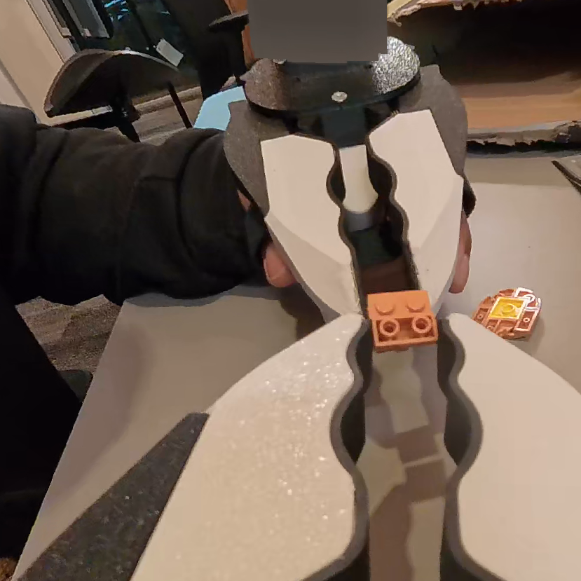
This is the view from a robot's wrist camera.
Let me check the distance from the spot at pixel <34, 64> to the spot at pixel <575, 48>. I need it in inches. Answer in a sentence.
I get 147.9 inches.
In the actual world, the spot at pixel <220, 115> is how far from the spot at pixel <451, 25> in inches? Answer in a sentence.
It's about 11.0 inches.
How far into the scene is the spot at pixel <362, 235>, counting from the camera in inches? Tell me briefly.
10.0 inches from the camera.
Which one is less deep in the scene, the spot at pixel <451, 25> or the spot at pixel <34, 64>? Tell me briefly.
the spot at pixel <451, 25>
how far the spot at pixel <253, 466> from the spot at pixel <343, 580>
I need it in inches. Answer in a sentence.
It comes to 0.9 inches.
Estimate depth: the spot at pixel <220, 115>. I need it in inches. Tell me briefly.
Depth: 28.0 inches.
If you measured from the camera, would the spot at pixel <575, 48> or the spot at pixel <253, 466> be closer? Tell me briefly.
the spot at pixel <253, 466>
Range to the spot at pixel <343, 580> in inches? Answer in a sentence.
It's about 2.6 inches away.
